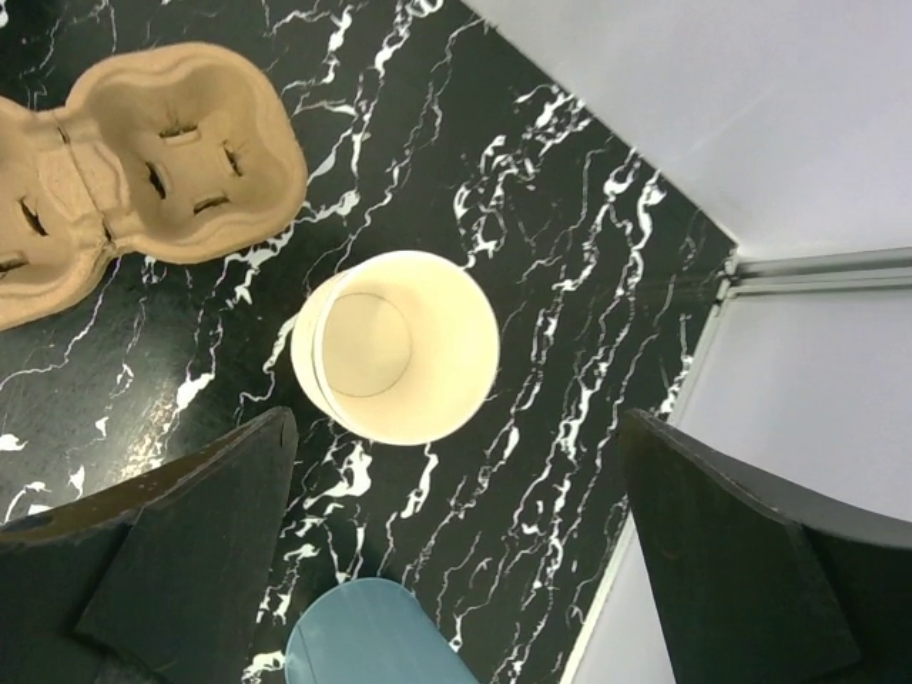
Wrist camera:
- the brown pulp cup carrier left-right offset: Left: 168 millimeters
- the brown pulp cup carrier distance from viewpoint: 323 millimeters
